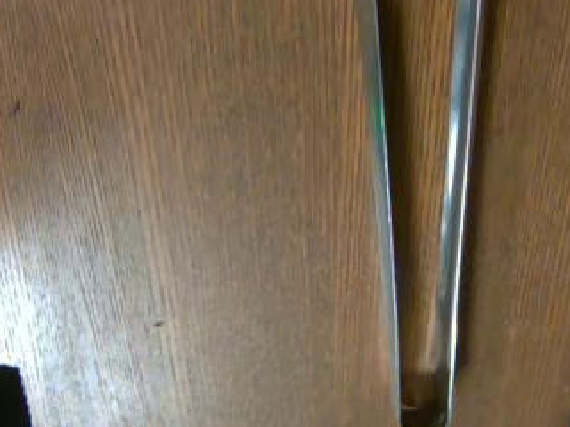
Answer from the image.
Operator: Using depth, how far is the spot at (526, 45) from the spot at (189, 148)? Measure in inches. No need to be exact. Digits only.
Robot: 5
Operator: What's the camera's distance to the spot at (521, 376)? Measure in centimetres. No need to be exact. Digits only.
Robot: 24
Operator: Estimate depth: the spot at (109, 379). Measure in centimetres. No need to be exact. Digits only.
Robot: 25
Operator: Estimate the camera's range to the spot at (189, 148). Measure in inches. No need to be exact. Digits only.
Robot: 8
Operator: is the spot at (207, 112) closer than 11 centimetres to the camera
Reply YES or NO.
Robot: NO.
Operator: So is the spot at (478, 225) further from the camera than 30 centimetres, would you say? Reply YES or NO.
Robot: NO.
